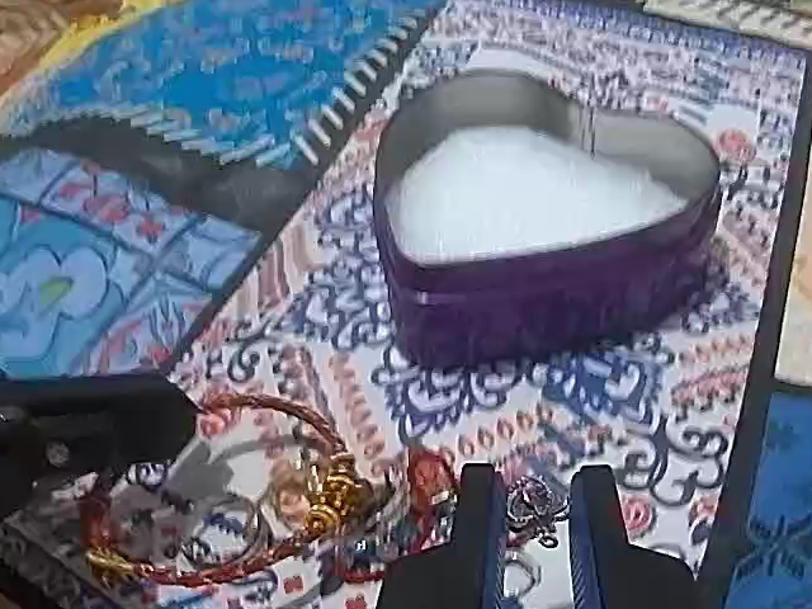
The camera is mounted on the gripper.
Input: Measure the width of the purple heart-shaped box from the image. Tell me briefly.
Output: I'd say 9.2 cm.
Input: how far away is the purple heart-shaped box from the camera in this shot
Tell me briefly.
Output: It's 19.1 cm away.
